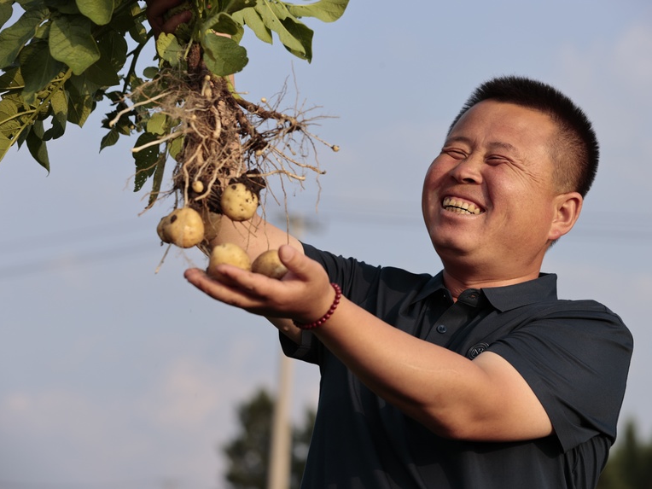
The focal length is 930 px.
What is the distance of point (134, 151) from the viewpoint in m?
2.80

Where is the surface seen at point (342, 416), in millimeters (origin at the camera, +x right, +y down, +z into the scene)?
(51, 526, 2837)

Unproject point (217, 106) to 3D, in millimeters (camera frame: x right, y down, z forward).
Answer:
(-327, -415, 2799)

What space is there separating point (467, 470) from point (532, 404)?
26 cm

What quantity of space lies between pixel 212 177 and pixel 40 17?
0.67 meters

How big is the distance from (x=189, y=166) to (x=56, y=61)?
490 millimetres

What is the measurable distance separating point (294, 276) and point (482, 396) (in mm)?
602

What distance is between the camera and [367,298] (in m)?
3.27

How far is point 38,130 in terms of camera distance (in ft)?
9.93

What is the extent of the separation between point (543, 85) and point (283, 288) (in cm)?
157

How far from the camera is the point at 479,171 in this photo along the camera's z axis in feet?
9.96

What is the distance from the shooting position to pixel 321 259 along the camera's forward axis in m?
3.27

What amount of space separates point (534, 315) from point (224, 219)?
1019 millimetres

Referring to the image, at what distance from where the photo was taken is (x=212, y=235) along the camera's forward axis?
109 inches

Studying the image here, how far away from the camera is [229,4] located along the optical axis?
2675 mm

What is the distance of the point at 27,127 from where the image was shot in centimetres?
301

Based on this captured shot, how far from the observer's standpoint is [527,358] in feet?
8.49

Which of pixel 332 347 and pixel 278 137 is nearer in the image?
pixel 332 347

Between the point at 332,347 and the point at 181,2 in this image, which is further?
the point at 181,2

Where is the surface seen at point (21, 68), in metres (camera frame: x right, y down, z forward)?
(-0.87, -0.51, 2.69)
